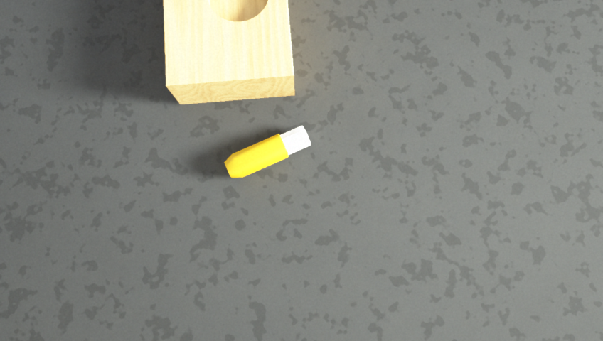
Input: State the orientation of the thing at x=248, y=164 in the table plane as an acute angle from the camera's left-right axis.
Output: 24°
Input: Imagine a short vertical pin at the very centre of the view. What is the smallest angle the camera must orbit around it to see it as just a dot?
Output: 11°
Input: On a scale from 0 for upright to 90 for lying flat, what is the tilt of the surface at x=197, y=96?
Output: 0°
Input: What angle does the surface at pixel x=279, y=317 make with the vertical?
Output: 90°
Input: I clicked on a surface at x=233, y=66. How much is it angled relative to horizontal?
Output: 0°
